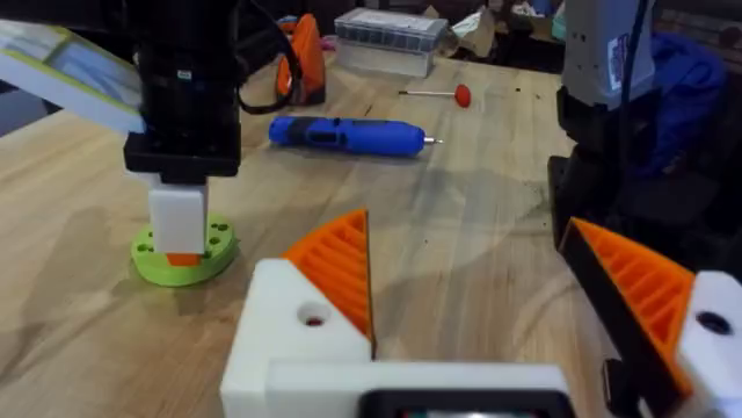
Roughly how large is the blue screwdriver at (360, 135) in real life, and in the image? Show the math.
Actual size ≈ 24.1 cm
Opposite edges: (269, 128), (441, 142)
Size in pixels = sqrt((441 - 269)^2 + (142 - 128)^2) = 173 px
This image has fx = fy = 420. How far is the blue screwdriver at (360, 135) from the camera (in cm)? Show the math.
Depth = focal length * actual size / size in pixels = 420 * 24.1 / 173 = 58.5 cm
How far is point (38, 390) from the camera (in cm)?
28.6
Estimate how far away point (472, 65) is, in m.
0.90
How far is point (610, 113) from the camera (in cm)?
38.7
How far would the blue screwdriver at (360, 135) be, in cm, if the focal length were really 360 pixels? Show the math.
Depth = focal length * actual size / size in pixels = 360 * 24.1 / 173 = 50.2 cm
